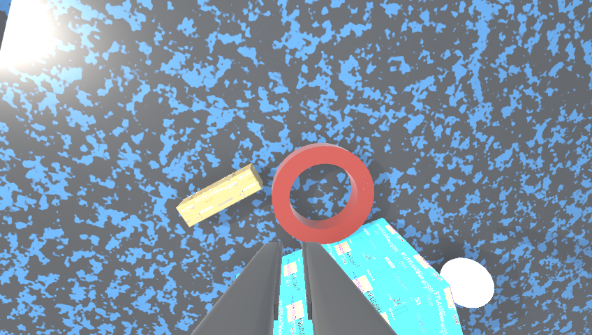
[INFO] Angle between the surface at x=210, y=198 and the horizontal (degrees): 0
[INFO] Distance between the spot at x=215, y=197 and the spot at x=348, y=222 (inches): 5.8
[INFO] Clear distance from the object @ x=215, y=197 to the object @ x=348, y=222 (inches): 0.4
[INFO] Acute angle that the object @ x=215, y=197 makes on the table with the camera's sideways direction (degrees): 28
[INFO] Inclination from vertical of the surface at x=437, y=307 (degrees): 90
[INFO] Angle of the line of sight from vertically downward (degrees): 14
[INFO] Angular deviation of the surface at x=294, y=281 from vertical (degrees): 0
